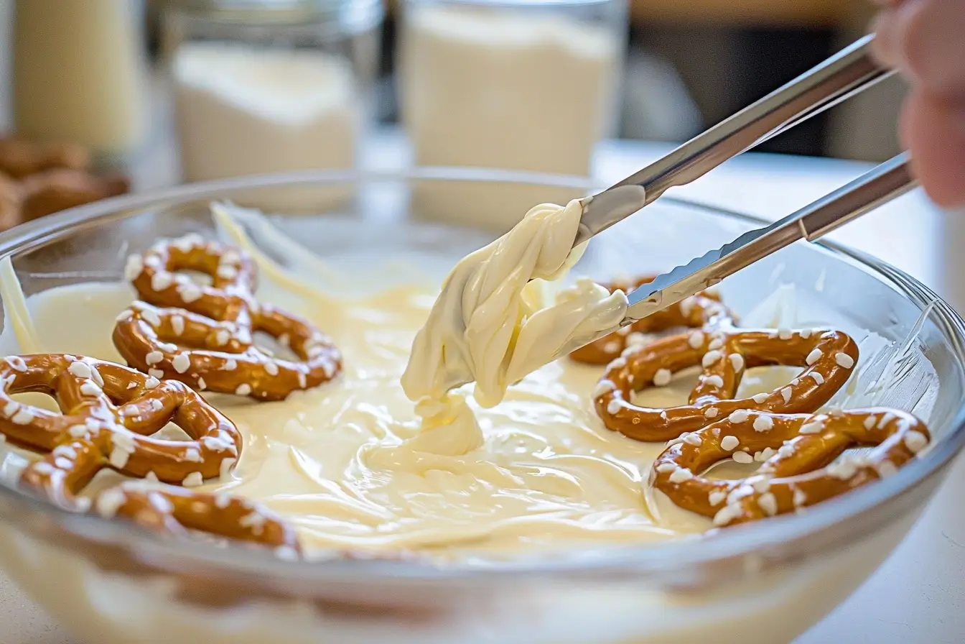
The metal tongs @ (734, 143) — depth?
Estimated at 39 cm.
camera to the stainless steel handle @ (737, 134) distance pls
38 cm or so.
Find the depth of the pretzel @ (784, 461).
Close to 39 cm.
